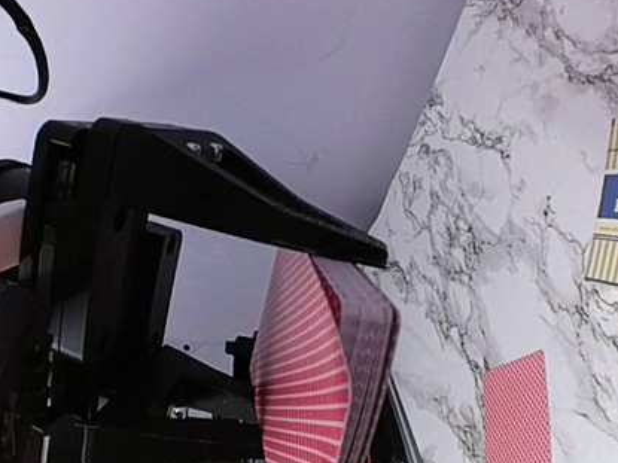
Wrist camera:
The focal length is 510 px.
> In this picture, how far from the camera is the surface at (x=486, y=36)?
42.7 cm
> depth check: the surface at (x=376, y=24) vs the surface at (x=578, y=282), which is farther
the surface at (x=376, y=24)
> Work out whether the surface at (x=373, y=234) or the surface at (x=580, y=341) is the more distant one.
the surface at (x=373, y=234)
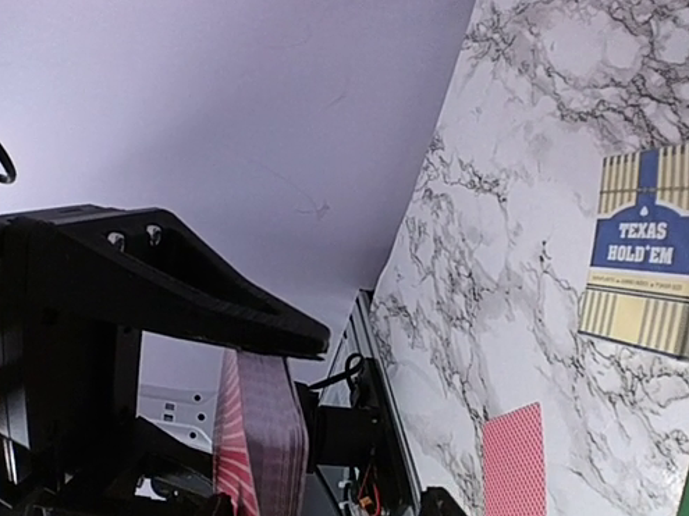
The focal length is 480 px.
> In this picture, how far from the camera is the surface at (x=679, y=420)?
16.2 cm
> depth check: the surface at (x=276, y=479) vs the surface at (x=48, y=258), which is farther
the surface at (x=48, y=258)
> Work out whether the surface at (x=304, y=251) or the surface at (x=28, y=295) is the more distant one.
the surface at (x=304, y=251)
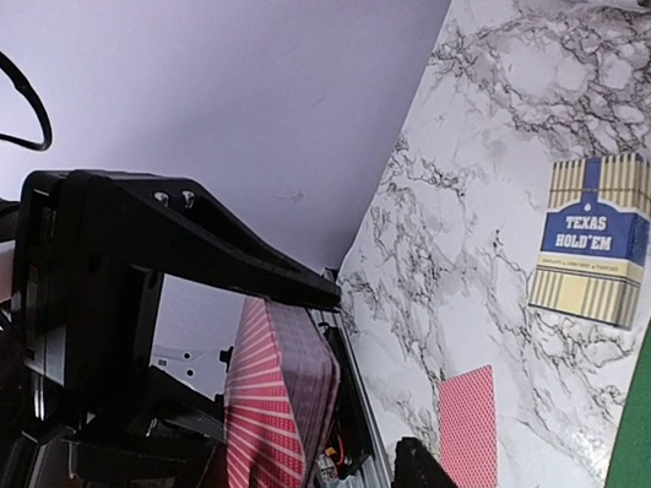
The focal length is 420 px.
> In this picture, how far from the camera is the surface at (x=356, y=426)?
41.6 cm
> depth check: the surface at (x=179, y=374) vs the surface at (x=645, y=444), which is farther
the surface at (x=179, y=374)
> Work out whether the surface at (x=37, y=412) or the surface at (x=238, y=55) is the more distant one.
the surface at (x=238, y=55)
